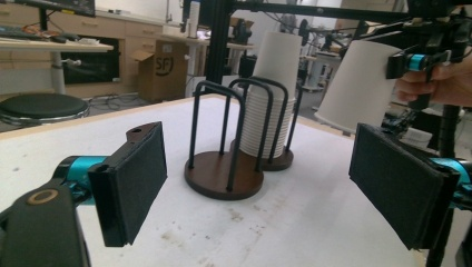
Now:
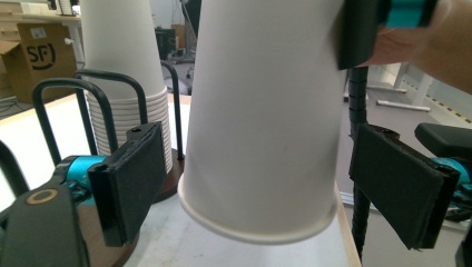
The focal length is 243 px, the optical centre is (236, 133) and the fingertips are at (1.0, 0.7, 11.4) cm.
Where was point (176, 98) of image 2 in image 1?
[297, 109]
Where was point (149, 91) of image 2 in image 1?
[288, 97]
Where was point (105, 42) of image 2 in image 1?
[272, 60]
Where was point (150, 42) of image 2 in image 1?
[296, 64]
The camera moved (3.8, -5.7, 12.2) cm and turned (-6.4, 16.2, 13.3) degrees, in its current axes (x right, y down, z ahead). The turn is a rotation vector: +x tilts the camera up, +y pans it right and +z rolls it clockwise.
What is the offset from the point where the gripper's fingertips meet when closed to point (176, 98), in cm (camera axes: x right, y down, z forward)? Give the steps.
Same point in image 1: (297, 109)
Lens distortion: small
Without the rotation = (297, 109) rotated by (6.4, -16.2, -13.3) degrees = (218, 77)
Shift in x = 218 - 176 = 42 px
Pixels from centre = 218 - 236 = -18 px
Depth = (focal length * move right - pixels from centre * move ahead) / shift = (243 * 3.8 - (-18) * 12.2) / 42 = (923.4 - (-219.6)) / 42 = 1143 / 42 = 27.2 cm
Right of the camera = (x - centre x) * depth / focal length = (176 - 236) * 27.2 / 243 = -6.7 cm
Down from the camera = (y - centre y) * depth / focal length = (98 - 133) * 27.2 / 243 = -3.9 cm
Offset = (right, down, depth) - fingertips = (-6.7, -3.9, 27.2) - (1.0, 0.7, 11.4) = (-7.7, -4.6, 15.8) cm
Is that point where the fingertips would close? no
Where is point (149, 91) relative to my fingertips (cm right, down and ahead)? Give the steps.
Same point in image 1: (288, 97)
Lens distortion: small
Without the rotation = (288, 97) rotated by (6.4, -16.2, -13.3) degrees = (207, 66)
Shift in x = 207 - 149 = 58 px
Pixels from centre = 207 - 236 = -29 px
Depth = (focal length * move right - pixels from centre * move ahead) / shift = (243 * 3.8 - (-29) * 12.2) / 58 = (923.4 - (-353.8)) / 58 = 1277.2 / 58 = 22.0 cm
Right of the camera = (x - centre x) * depth / focal length = (149 - 236) * 22.0 / 243 = -7.9 cm
Down from the camera = (y - centre y) * depth / focal length = (91 - 133) * 22.0 / 243 = -3.8 cm
Offset = (right, down, depth) - fingertips = (-7.9, -3.8, 22.0) - (1.0, 0.7, 11.4) = (-8.9, -4.5, 10.6) cm
Is that point where the fingertips would close? no
